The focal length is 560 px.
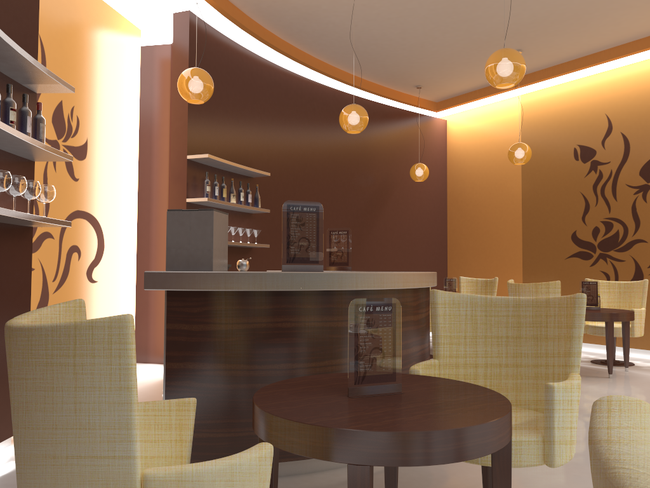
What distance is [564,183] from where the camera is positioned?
823 centimetres

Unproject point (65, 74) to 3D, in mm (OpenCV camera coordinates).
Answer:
(-2351, -1530, 5091)

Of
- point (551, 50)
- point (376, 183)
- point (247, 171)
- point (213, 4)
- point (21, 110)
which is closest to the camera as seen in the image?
point (21, 110)

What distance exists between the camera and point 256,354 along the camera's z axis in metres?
2.99

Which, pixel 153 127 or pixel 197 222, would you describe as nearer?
pixel 197 222

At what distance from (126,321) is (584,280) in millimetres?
6174

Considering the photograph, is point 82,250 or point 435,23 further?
point 435,23

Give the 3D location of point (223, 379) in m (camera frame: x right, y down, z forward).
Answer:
(-0.53, 0.71, 2.96)

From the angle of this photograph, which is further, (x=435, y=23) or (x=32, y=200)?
(x=435, y=23)

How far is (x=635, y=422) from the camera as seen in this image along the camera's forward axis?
39 cm

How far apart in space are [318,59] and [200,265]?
5.41 m

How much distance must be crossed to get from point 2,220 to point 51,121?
213cm

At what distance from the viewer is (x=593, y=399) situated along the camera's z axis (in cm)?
489

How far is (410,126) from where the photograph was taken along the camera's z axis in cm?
953

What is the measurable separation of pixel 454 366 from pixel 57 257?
148 inches

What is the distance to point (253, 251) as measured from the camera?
6921 millimetres

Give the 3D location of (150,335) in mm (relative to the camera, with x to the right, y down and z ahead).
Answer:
(-2049, 1071, 6620)

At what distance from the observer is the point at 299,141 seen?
7.75m

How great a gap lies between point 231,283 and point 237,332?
10.4 inches

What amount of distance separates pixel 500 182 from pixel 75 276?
660cm

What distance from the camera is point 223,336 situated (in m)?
2.97

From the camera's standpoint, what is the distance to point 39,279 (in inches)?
187

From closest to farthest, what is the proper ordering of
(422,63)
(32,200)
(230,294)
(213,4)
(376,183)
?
(230,294) → (32,200) → (213,4) → (422,63) → (376,183)
